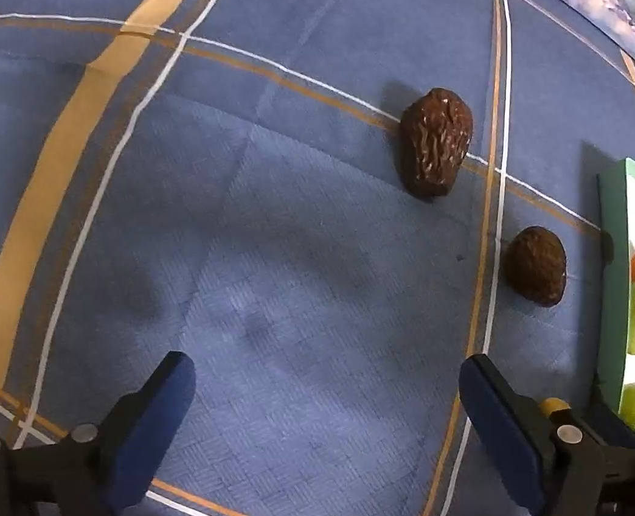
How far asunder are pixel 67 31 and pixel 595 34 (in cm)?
50.0

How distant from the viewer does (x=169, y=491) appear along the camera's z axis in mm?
128

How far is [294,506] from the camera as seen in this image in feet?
0.450

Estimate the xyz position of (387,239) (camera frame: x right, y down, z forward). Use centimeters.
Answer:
(3.3, -0.9, 17.2)

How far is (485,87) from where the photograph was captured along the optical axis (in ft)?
0.687

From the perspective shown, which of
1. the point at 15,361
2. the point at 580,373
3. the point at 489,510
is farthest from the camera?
the point at 580,373

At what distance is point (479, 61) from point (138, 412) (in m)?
0.268

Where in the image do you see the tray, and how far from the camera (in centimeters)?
(610, 261), 19.1 centimeters

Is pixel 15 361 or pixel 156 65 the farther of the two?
pixel 156 65

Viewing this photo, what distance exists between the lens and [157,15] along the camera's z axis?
0.176 m

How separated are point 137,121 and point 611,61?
449 mm

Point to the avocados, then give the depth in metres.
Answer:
(435,149), 0.165 metres

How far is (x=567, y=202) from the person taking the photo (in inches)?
8.05

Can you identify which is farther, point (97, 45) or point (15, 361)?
point (97, 45)

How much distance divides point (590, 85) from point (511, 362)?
0.862 ft

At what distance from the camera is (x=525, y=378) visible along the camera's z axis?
0.171 metres

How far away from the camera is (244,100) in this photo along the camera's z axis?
174mm

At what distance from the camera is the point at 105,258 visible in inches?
5.74

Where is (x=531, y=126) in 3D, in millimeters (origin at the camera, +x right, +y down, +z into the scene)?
(145, -88, 211)
